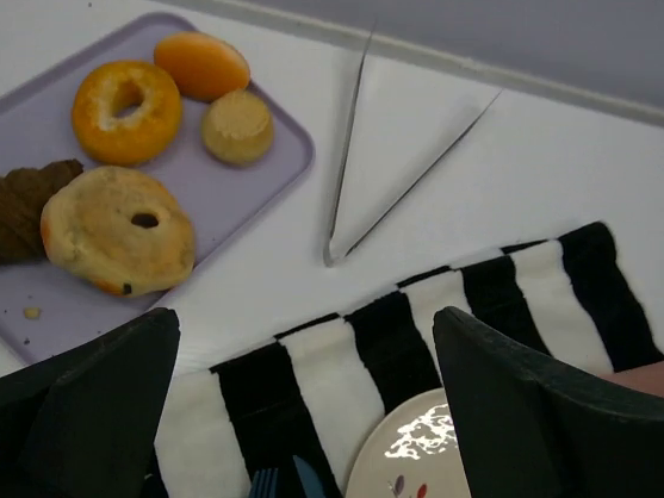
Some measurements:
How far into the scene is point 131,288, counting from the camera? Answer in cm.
32.7cm.

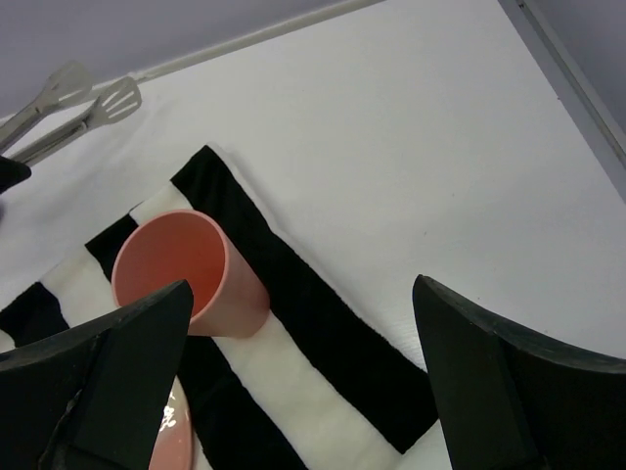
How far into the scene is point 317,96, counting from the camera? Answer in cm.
45.9cm.

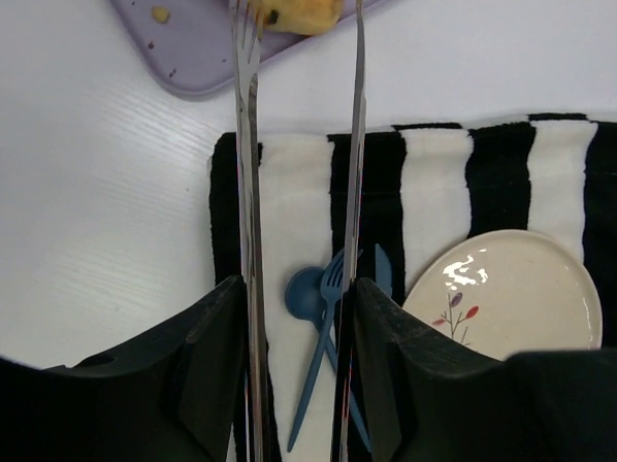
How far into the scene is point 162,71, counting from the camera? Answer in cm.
28.8cm.

